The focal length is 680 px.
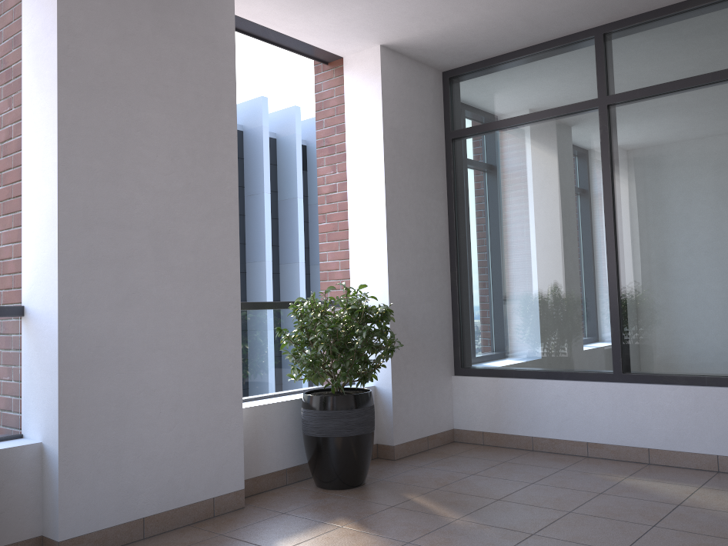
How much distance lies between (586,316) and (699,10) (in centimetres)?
206

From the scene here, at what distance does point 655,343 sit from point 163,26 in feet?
11.3

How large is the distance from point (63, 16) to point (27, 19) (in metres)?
0.30

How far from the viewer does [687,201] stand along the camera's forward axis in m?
4.23

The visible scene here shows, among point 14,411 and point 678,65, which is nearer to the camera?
point 14,411

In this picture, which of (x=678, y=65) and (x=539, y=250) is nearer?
(x=678, y=65)

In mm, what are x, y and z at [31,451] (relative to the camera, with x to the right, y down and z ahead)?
(-1438, 774, 2989)

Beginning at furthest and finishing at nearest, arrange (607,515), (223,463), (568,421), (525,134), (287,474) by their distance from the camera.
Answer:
1. (525,134)
2. (568,421)
3. (287,474)
4. (223,463)
5. (607,515)

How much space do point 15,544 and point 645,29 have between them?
4545mm

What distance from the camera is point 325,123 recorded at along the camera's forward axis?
5.14 meters

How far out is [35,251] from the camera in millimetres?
3106

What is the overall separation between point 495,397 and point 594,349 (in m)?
0.82

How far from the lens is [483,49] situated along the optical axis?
4.95 metres

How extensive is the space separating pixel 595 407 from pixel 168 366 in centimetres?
278

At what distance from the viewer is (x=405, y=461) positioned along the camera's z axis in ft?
15.2

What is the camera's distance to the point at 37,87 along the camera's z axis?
3136mm

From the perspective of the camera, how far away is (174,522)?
131 inches

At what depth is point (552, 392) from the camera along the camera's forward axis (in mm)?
4718

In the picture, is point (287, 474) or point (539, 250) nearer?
point (287, 474)

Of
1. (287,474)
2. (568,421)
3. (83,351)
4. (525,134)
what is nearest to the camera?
(83,351)

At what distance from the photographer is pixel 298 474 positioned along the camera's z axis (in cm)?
418

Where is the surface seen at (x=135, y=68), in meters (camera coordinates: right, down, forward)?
(-1.10, -0.99, 3.31)

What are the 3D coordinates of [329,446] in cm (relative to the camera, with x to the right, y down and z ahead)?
(-19, 99, 390)
